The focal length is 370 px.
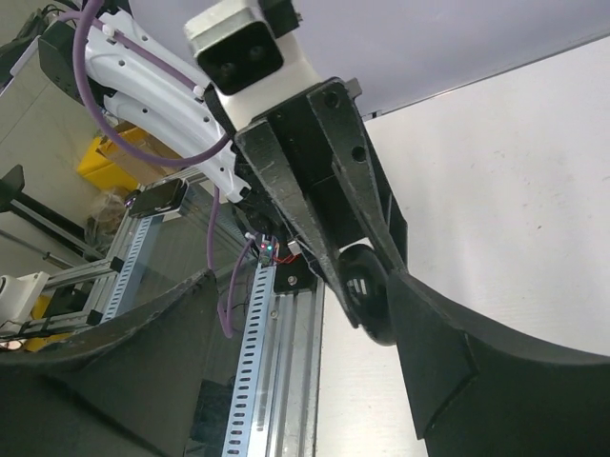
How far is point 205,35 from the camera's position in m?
0.182

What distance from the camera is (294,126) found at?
0.214m

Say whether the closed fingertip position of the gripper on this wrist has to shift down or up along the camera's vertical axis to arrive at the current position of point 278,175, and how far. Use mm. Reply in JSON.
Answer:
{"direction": "up", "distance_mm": 48}

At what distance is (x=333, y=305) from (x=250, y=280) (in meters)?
0.166

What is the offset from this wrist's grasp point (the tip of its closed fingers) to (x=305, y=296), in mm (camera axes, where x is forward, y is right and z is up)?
(379, 0, -75)

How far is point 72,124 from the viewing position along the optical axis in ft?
7.693

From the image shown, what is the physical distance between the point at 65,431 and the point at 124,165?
93.1 centimetres

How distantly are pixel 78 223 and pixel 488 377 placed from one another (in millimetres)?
2713

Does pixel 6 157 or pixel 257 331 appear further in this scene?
pixel 6 157

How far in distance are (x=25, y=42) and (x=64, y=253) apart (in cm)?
202.6

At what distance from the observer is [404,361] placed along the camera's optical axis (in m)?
0.125

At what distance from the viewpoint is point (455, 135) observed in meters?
0.554

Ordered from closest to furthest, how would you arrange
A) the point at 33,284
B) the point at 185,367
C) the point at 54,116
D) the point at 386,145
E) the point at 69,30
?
the point at 185,367, the point at 69,30, the point at 386,145, the point at 33,284, the point at 54,116

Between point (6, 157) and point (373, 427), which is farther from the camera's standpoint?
point (6, 157)

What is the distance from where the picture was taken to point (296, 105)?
208mm

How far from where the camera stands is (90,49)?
34.4 centimetres

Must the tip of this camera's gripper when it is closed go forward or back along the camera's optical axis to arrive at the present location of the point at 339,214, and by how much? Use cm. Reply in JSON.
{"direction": "forward", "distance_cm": 8.8}

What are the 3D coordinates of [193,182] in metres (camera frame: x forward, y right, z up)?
(0.860, -0.261, 0.114)

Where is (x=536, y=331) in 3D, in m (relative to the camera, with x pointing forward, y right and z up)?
(0.367, 0.229, -0.101)

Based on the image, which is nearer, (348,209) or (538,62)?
(348,209)

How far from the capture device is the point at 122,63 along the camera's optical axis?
35.5 cm

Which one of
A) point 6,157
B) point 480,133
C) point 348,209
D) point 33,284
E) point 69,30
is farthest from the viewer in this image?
point 6,157

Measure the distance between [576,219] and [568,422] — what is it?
441mm

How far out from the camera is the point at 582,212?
0.407m

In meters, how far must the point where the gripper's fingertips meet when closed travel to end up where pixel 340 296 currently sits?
0.038

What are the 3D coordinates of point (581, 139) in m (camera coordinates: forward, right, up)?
(0.454, 0.341, 0.114)

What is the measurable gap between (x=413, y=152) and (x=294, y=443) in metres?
0.436
